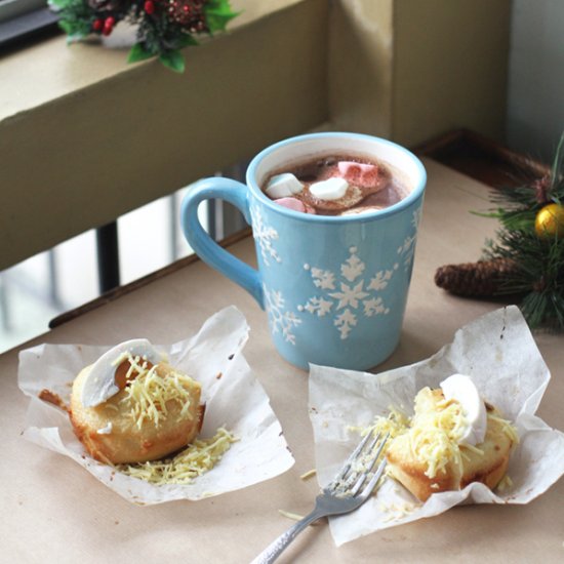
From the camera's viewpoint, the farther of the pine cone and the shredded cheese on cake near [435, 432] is the pine cone.
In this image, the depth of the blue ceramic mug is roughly 0.852 m.
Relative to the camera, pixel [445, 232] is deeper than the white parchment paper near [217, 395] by 0.145 m.
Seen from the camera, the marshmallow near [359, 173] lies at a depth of 0.893 m.
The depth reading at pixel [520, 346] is 0.874 m.
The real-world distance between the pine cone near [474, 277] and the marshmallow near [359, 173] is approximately 0.116 m.
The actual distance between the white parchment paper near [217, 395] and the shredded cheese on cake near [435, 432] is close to 0.140 m.
